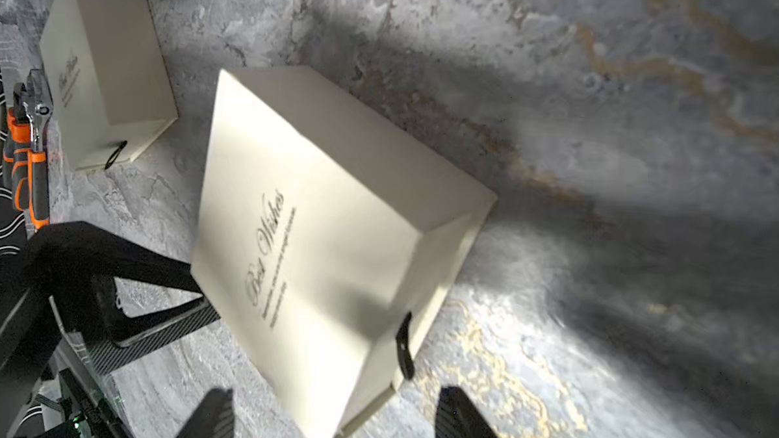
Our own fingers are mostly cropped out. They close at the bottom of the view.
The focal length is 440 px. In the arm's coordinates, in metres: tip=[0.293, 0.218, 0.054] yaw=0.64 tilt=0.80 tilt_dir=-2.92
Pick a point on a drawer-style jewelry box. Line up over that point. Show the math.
Drawer-style jewelry box: at (326, 241)
Going straight down, the gripper lands at: (414, 355)
Gap right in the image ≈ -0.015 m
Gap up in the image ≈ 0.030 m
Image right, in the arm's axes = (cos(yaw), sin(yaw)) = (cos(0.64), sin(0.64)) = (0.802, 0.597)
Image up, in the arm's axes = (-sin(yaw), cos(yaw)) = (-0.597, 0.802)
Move = gap right × image right + gap up × image up = -0.015 × (0.802, 0.597) + 0.030 × (-0.597, 0.802) = (-0.030, 0.015) m
Target = tip + move = (0.293, 0.218) + (-0.030, 0.015) = (0.263, 0.233) m
Distance to move = √((-0.030)² + 0.015²) = 0.034 m
Lined up before moving (within 0.02 m)? 0.034 ≥ 0.02, so no
